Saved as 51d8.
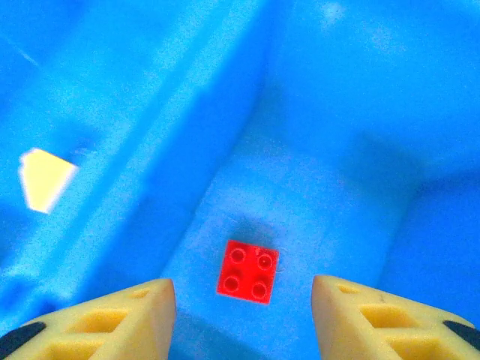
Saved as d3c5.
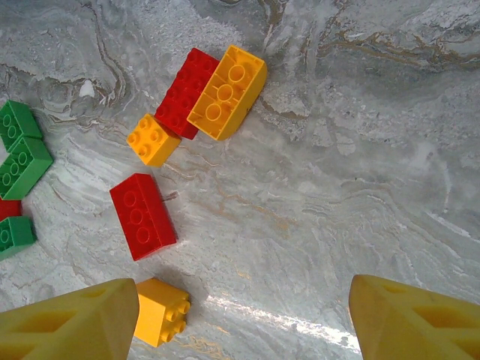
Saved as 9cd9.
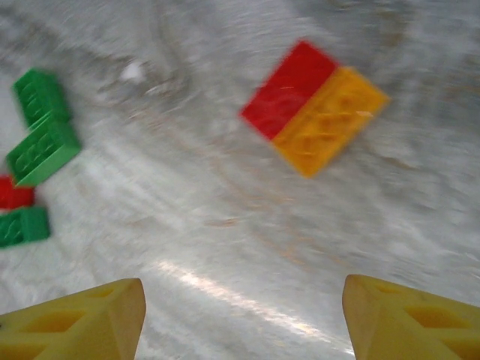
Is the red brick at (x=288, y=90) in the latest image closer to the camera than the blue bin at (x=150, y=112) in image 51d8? no
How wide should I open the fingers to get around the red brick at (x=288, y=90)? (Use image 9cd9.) 2.9 cm
